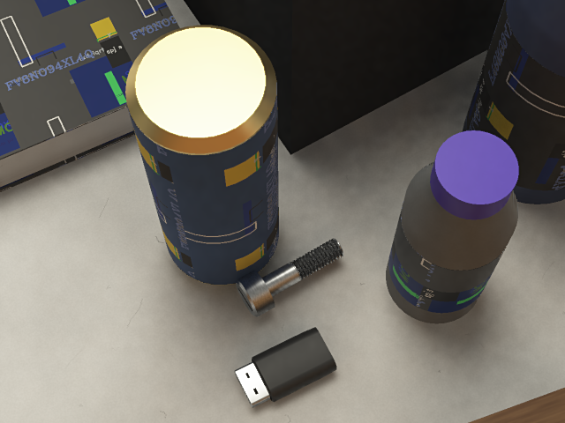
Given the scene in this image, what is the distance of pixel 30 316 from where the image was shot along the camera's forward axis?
0.440 m

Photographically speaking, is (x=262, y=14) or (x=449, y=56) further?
(x=449, y=56)

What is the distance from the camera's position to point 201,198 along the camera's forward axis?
359 mm

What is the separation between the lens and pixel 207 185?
34.9 cm

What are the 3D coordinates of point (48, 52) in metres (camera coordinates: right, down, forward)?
(-0.113, -0.077, 0.467)

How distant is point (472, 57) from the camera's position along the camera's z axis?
499 mm

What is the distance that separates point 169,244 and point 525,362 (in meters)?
0.167

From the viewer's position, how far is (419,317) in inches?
17.12

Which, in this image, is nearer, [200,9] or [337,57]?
[337,57]

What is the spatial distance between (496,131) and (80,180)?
0.198 metres

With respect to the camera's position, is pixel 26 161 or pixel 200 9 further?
pixel 200 9

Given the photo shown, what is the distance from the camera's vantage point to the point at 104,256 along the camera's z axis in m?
0.452

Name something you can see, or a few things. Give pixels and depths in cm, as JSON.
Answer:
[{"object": "bolt", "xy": [284, 277], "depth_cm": 43.2}, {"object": "plug", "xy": [286, 367], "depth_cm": 41.8}]

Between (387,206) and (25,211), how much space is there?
0.173 metres

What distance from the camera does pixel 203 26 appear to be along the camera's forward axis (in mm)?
346

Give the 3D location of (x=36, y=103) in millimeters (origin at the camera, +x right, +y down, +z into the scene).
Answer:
(-116, -51, 455)

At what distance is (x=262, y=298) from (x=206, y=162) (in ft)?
0.357

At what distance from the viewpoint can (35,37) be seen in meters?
0.471
